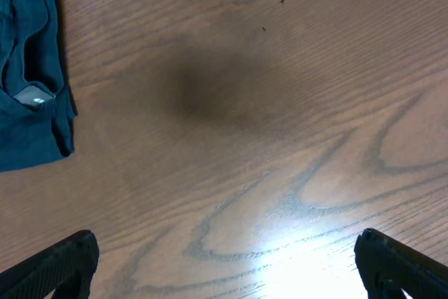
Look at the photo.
- How much do the fingers need to go left or right to get in line with the blue fabric at pixel [12, 135]? Answer in a sentence.
- My estimate is 23.7 cm left.
- How far forward must the end effector still travel before its fingertips come level with the blue fabric at pixel [12, 135]? Tell me briefly.
- 20.3 cm along the approach axis.
